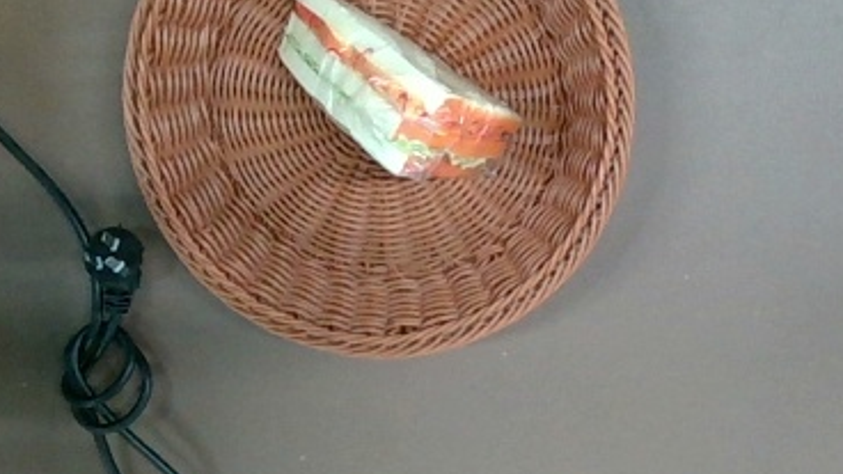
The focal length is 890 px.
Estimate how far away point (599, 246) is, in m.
0.570
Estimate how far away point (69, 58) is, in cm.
55.9
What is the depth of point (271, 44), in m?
0.538
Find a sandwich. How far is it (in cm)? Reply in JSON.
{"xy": [395, 90], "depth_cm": 43.8}
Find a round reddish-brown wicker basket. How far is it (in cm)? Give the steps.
Location: (223, 239)
Edges: (131, 161), (626, 37)
Apparent size = sqrt((626 - 131)^2 + (161 - 37)^2) = 510 px
Physical size: about 29.1 cm
Distance = focal length * physical size / apparent size = 890 * 29.1 / 510 = 50.8 cm
